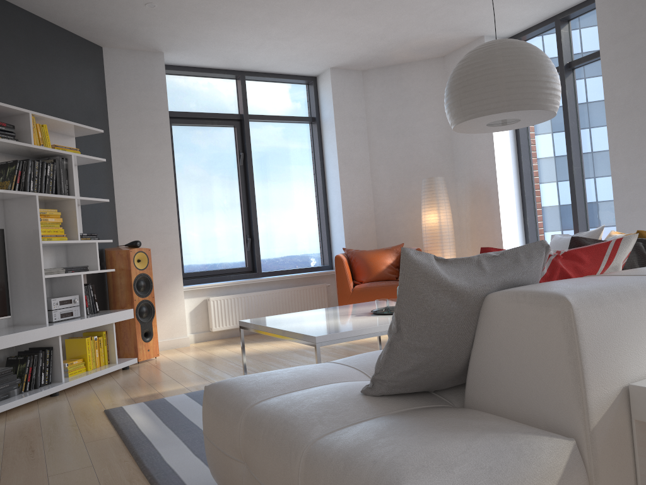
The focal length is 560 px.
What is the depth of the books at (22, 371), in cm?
383.7
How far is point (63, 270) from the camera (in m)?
4.426
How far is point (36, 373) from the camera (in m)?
3.885
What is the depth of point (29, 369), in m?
3.823
